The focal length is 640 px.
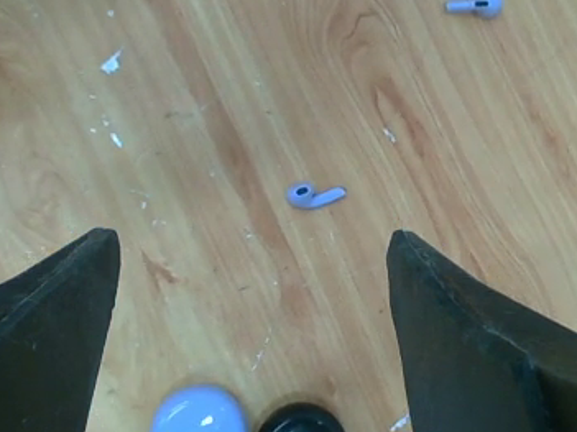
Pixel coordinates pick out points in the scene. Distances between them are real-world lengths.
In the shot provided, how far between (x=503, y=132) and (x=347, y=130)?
9.5 centimetres

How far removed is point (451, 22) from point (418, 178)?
0.10 m

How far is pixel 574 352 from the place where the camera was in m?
0.08

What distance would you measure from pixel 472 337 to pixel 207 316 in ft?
0.89

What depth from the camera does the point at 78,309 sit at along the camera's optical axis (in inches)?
4.76

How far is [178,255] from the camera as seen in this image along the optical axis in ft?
1.14

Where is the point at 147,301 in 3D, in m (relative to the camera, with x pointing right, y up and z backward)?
(-0.075, -0.045, -0.343)

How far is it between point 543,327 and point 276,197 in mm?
267

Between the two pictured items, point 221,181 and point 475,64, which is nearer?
point 221,181

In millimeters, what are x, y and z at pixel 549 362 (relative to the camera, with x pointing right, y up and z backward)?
(31, -17, -78)

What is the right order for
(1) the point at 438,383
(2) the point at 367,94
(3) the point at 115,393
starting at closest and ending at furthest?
(1) the point at 438,383, (3) the point at 115,393, (2) the point at 367,94

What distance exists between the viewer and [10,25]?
335 millimetres

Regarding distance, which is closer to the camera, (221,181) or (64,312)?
(64,312)

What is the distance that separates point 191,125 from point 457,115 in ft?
0.51

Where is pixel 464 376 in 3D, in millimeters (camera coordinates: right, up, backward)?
(25, -23, -94)

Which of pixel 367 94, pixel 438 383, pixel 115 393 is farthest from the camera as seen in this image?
pixel 367 94

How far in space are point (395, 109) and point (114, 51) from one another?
0.16 metres

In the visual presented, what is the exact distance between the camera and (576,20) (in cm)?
38.5

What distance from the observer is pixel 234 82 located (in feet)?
1.16

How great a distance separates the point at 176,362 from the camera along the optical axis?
1.133ft

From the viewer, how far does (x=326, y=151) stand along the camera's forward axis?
36.0cm

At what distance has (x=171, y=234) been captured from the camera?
0.35 m

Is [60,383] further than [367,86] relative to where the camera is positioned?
No
